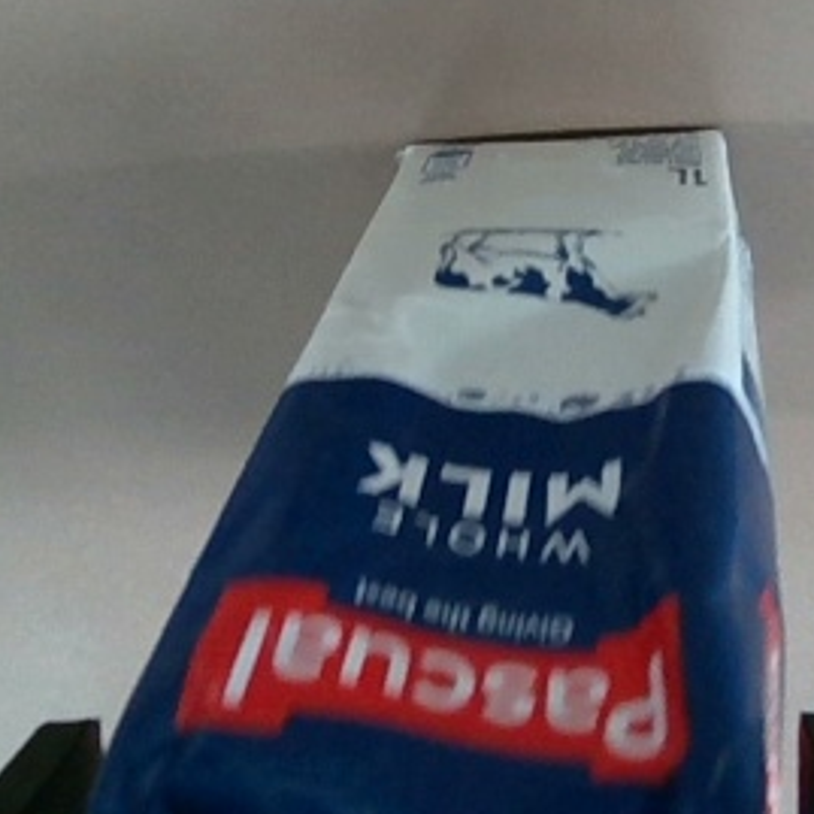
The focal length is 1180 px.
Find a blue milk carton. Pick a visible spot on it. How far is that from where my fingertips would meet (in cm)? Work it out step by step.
Where the fingertips would meet: pixel (453, 733), depth ≈ 16.4 cm
Blue milk carton: pixel (446, 742), depth ≈ 12.2 cm
Ahead = object depth - fingertip depth = 12.2 - 16.4 = -4.2 cm
Right of the fingertips ≈ 0.2 cm
Down from the fingertips ≈ -1.4 cm
Straight-line distance = √(ahead² + right² + down²) = √((-4.2)² + 0.2² + (-1.4)²) = 4.4 cm
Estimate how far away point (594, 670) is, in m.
0.129
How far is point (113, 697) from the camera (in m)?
0.407
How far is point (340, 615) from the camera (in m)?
0.137
